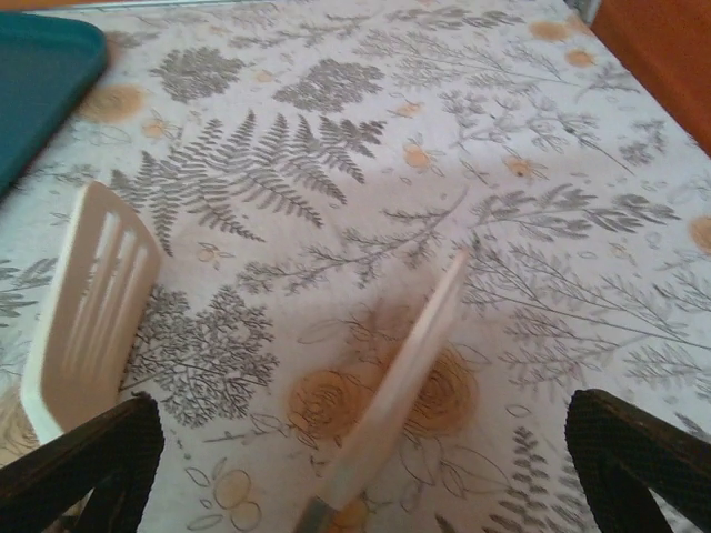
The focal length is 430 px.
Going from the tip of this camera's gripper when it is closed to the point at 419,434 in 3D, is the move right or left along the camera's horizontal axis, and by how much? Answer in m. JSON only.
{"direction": "right", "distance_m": 0.021}

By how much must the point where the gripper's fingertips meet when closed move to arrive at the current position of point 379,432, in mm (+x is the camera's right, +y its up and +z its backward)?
(6, -25, -55)

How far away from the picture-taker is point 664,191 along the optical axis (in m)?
0.237

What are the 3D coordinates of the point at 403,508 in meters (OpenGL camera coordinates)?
(0.016, -0.081, -0.146)

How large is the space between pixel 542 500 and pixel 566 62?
290 millimetres

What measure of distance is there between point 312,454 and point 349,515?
2.3 centimetres

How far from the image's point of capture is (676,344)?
184 millimetres

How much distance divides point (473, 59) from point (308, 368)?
252mm

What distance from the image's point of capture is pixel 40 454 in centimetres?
6.6

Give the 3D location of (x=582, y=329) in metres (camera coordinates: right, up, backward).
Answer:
(0.098, -0.025, -0.187)

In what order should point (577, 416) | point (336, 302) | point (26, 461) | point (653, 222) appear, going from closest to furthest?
point (26, 461) → point (577, 416) → point (336, 302) → point (653, 222)

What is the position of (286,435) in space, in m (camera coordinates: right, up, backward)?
(-0.026, -0.061, -0.158)

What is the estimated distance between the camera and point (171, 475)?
149 mm

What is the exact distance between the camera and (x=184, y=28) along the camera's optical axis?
314mm

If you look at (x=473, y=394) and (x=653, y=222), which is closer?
(x=473, y=394)

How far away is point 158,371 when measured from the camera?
0.558 feet

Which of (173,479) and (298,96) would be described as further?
(298,96)

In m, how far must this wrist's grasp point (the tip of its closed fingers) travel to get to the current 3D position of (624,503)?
0.052

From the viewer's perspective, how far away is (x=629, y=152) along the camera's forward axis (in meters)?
0.254

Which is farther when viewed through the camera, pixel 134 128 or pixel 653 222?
pixel 134 128

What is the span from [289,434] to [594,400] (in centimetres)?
10.8

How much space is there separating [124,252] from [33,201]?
88mm

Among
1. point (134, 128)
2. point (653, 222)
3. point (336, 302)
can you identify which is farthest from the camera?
point (134, 128)

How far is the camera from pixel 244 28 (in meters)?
0.317

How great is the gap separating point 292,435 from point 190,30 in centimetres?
30.0

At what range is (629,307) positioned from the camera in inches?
7.64

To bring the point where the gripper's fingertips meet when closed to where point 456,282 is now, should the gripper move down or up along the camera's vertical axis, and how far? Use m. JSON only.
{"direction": "up", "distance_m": 0.027}
